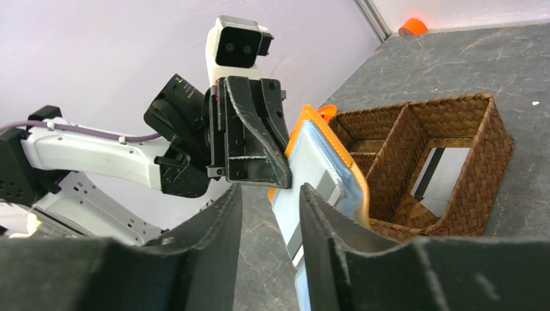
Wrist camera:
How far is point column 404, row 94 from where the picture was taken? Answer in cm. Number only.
54.7
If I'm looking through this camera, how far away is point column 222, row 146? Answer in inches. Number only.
10.8
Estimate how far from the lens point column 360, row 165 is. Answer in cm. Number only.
42.3
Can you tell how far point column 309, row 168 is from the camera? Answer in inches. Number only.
7.2
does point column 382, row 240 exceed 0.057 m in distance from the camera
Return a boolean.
true
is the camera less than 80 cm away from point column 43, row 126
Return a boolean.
true
